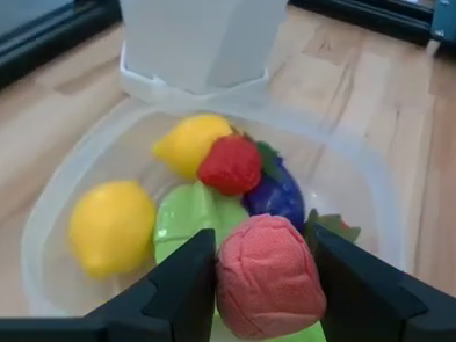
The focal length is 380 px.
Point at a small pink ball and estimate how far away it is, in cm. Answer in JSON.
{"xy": [272, 303], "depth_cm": 8.5}
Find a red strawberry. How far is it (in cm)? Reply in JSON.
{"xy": [230, 168], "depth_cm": 18.6}
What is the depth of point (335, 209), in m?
0.250
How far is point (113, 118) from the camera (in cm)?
21.8
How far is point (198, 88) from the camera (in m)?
0.274
